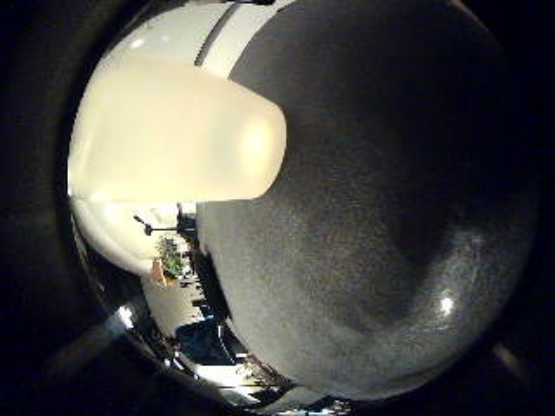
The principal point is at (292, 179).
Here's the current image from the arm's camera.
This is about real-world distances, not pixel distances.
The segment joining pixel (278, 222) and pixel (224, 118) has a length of 6.3 centimeters.
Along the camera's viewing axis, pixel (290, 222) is 7.0 centimeters out.
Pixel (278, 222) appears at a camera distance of 7.8 centimeters.
